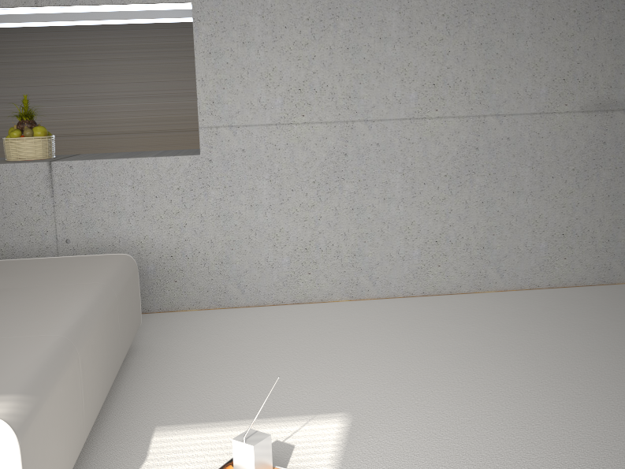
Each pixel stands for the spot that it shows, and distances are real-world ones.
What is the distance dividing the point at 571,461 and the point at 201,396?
1568 millimetres

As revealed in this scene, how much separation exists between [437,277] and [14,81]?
5886mm

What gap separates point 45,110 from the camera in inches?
322

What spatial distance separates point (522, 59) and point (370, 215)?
4.67 ft

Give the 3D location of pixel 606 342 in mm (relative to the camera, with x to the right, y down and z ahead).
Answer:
(1535, 561, 3707)

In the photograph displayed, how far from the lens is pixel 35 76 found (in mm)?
8089

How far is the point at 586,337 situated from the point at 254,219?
2089 millimetres

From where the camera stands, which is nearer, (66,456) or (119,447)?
(66,456)

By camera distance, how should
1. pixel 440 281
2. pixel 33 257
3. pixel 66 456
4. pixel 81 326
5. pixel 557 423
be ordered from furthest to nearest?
pixel 440 281
pixel 33 257
pixel 557 423
pixel 81 326
pixel 66 456

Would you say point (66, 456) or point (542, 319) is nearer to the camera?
point (66, 456)

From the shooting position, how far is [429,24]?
4.43m

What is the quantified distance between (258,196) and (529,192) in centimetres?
181

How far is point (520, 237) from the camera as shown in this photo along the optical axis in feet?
15.5

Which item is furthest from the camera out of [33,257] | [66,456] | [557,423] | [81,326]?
[33,257]

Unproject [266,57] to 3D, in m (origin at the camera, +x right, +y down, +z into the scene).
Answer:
(-0.29, -1.12, 4.36)

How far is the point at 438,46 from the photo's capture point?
4462 millimetres

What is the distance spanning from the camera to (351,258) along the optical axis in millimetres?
4638

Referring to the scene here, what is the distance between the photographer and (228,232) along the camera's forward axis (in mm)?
4522

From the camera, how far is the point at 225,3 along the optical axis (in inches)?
168

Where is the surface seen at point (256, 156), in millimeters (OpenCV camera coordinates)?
(-360, -503, 4457)

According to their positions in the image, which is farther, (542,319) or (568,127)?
(568,127)

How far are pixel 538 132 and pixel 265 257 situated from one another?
1.99 metres

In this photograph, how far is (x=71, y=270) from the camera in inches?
136
